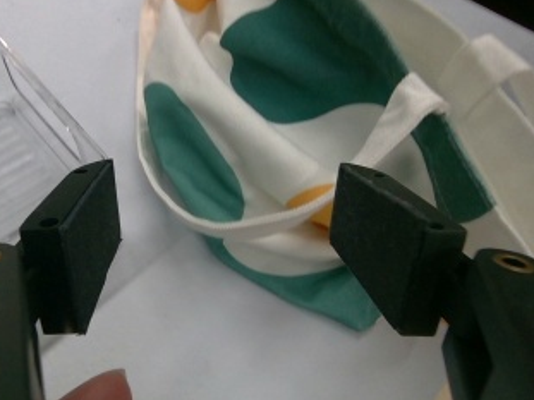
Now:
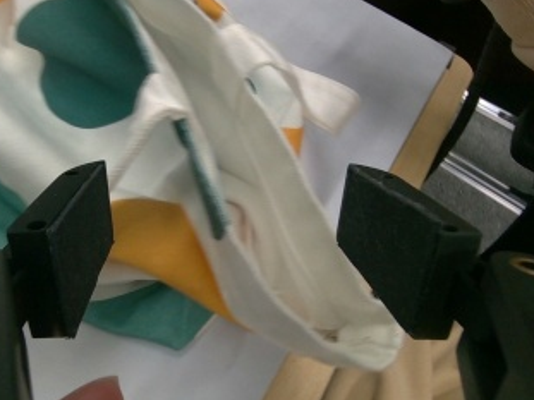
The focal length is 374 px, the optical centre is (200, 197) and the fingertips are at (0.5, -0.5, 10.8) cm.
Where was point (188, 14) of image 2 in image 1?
[428, 25]
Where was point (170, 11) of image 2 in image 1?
[404, 21]
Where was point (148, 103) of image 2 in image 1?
[413, 97]
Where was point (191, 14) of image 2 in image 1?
[437, 25]
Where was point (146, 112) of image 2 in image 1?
[415, 104]
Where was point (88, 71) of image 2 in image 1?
[288, 74]
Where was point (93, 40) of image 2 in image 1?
[299, 47]
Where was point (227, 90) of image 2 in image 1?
[458, 94]
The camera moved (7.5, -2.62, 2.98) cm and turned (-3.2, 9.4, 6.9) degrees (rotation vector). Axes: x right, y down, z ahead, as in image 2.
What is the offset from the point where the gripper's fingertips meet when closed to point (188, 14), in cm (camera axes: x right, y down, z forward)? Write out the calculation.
In image 1: (428, 25)
Lens distortion: small
Without the rotation = (428, 25) rotated by (3.2, -9.4, -6.9) degrees = (334, -8)
Shift in x = 334 - 188 = 146 px
Pixels from centre = 334 - 200 = 134 px
Depth = (focal length * move right - pixels from centre * move ahead) / shift = (374 * 7.5 - 134 * 2.98) / 146 = (2805 - 399.32) / 146 = 2405.68 / 146 = 16.5 cm
Right of the camera = (x - centre x) * depth / focal length = (188 - 200) * 16.5 / 374 = -0.5 cm
Down from the camera = (y - centre y) * depth / focal length = (14 - 197) * 16.5 / 374 = -8.1 cm
Offset = (right, down, depth) - fingertips = (-0.5, -8.1, 16.5) - (0.5, -0.5, 10.8) = (-1.0, -7.6, 5.7) cm
Between the fingers? no
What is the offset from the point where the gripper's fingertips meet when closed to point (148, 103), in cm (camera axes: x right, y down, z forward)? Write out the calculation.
In image 1: (413, 97)
Lens distortion: small
Without the rotation = (413, 97) rotated by (3.2, -9.4, -6.9) degrees = (328, 62)
Shift in x = 328 - 148 = 180 px
Pixels from centre = 328 - 200 = 128 px
Depth = (focal length * move right - pixels from centre * move ahead) / shift = (374 * 7.5 - 128 * 2.98) / 180 = (2805 - 381.44) / 180 = 2423.56 / 180 = 13.5 cm
Right of the camera = (x - centre x) * depth / focal length = (148 - 200) * 13.5 / 374 = -1.9 cm
Down from the camera = (y - centre y) * depth / focal length = (103 - 197) * 13.5 / 374 = -3.4 cm
Offset = (right, down, depth) - fingertips = (-1.9, -3.4, 13.5) - (0.5, -0.5, 10.8) = (-2.4, -2.9, 2.7) cm
Between the fingers? no
